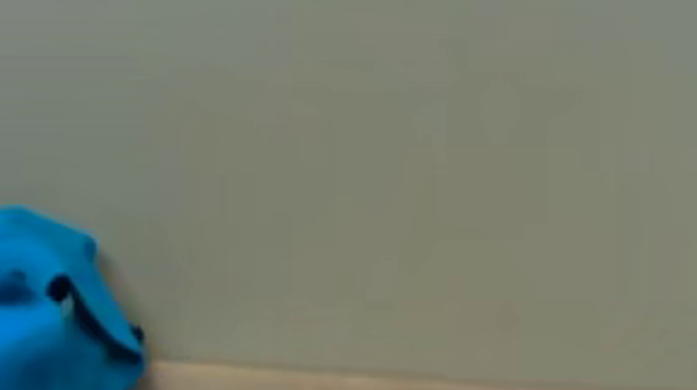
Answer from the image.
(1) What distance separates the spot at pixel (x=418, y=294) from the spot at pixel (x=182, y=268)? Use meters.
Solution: Around 0.187 meters, point to point.
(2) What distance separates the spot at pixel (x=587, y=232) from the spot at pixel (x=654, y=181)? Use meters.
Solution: Around 0.068 meters, point to point.
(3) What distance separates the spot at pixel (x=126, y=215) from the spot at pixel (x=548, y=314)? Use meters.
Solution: Around 0.347 meters, point to point.
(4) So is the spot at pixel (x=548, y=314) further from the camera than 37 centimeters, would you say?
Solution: Yes.
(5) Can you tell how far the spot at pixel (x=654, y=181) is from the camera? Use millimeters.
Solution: The depth is 616 millimeters.
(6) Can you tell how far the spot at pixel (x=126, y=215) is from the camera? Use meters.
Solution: 0.604 meters.
